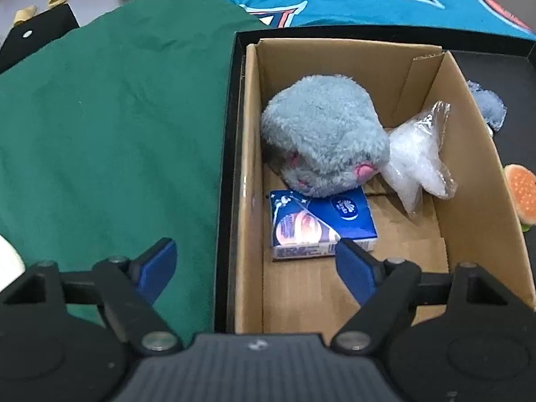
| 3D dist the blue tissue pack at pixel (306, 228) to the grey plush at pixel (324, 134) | 6.3cm |
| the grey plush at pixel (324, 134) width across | 8.0cm |
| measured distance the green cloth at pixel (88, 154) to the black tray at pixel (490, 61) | 48.7cm |
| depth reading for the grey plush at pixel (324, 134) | 19.6cm |
